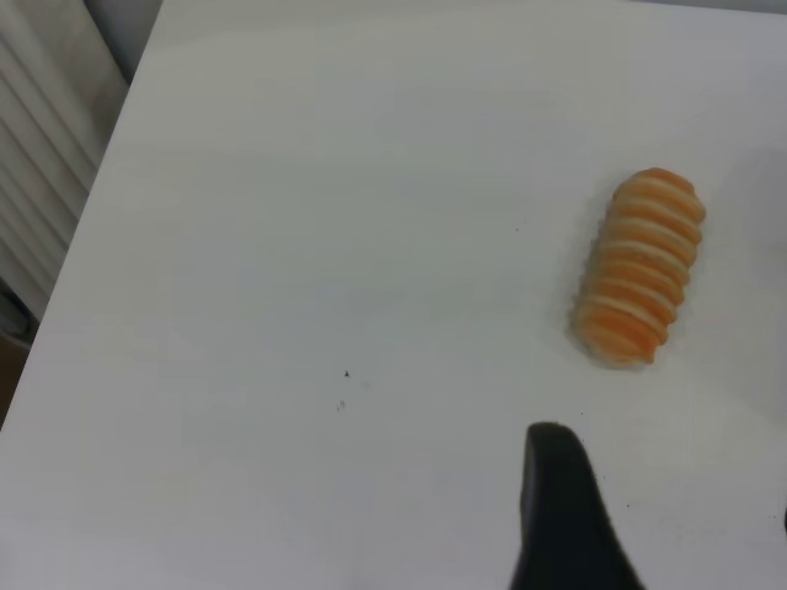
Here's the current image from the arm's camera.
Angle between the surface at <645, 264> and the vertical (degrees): 89
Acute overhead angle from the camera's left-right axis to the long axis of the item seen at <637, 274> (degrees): 67
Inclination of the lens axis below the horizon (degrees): 63
